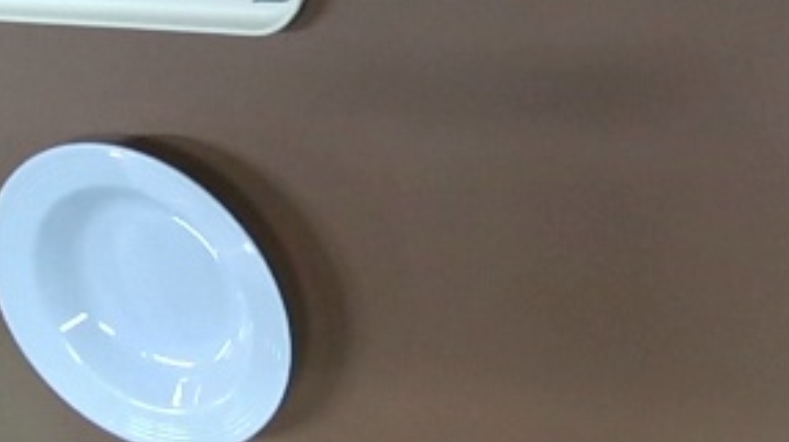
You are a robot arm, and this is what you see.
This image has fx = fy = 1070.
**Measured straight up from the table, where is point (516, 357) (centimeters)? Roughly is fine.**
0 centimetres

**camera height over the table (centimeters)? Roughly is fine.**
49 centimetres

